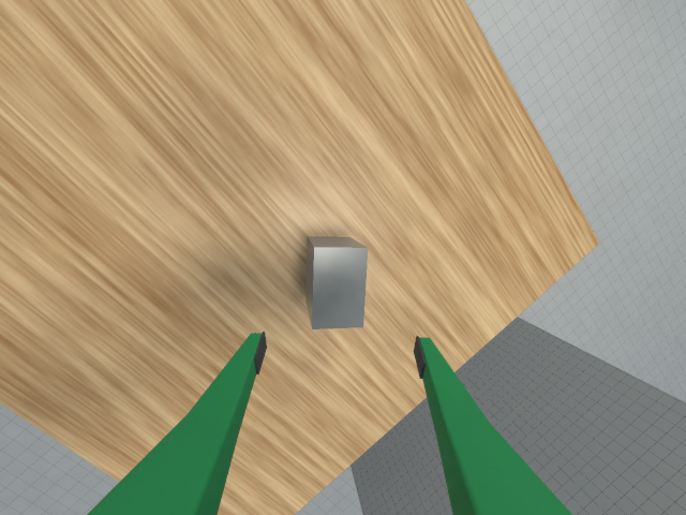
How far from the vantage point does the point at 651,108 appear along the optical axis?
46.77 inches

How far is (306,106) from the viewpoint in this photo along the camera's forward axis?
26.7 centimetres

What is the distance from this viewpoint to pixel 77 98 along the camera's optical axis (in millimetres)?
236

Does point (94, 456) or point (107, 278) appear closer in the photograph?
point (107, 278)

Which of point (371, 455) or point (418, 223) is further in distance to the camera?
point (371, 455)

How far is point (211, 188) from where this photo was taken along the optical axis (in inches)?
10.43

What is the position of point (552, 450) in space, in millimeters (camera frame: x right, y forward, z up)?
(347, 518, -318)

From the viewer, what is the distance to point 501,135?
12.00 inches

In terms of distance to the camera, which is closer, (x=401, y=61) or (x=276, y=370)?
(x=401, y=61)

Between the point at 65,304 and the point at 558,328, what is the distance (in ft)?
5.11

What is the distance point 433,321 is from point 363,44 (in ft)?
0.88

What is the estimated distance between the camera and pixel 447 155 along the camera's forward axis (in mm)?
298

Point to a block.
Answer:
(336,282)

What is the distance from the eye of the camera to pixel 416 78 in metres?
0.28

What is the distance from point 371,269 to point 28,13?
1.056ft

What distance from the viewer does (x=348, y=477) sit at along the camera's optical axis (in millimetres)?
1244

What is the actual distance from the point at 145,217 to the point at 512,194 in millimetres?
344

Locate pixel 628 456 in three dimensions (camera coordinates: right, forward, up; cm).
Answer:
(41.2, 45.2, -28.7)
